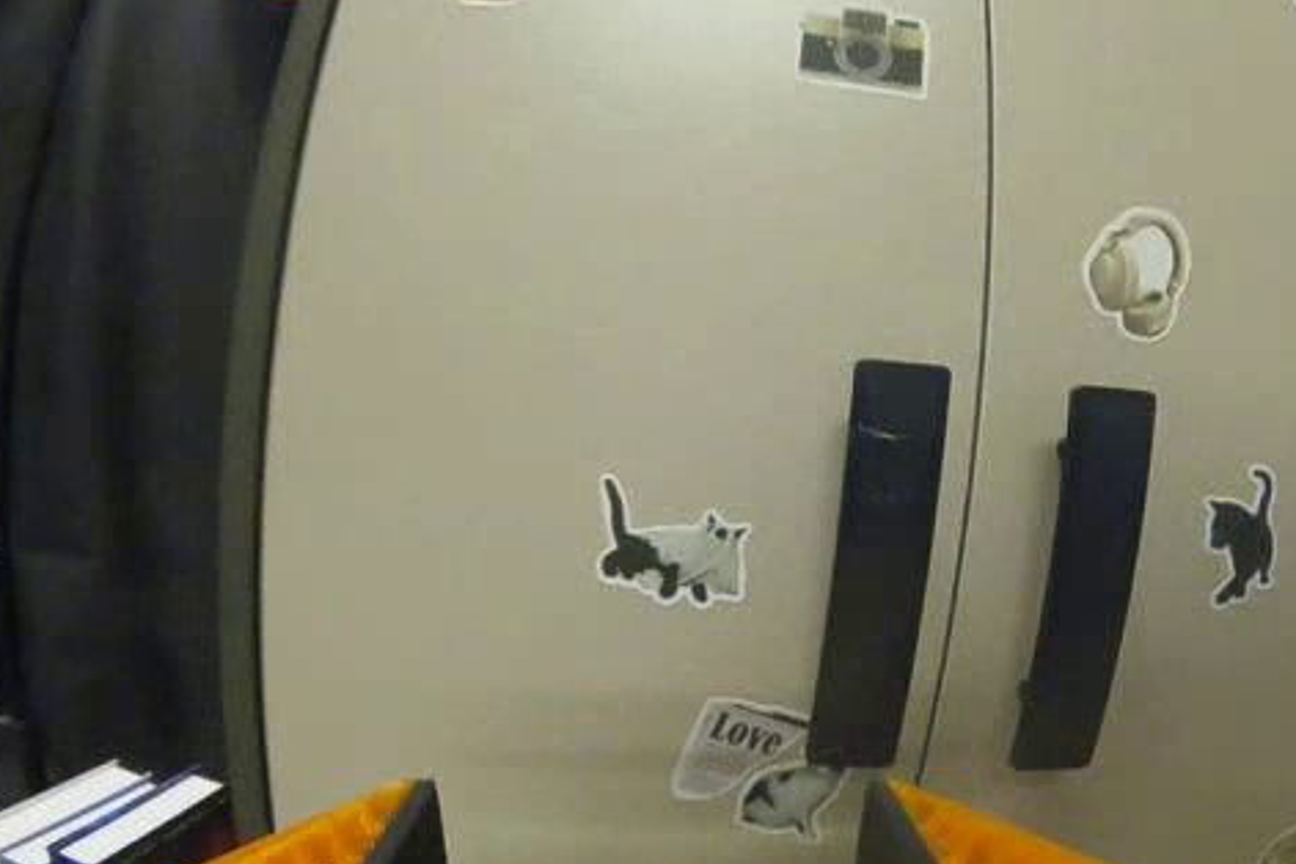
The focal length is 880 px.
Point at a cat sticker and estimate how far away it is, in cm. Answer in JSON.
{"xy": [681, 562], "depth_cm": 28.4}
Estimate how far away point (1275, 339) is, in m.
0.28
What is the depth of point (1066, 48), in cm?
28.4
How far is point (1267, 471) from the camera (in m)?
0.28
